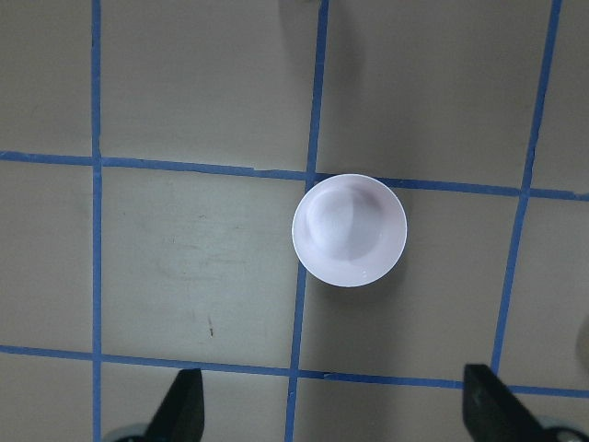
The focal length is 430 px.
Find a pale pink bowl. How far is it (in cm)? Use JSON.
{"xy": [350, 230], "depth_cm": 48.0}
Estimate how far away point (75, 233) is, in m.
0.49
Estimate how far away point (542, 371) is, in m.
0.51
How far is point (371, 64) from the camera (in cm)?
45.2
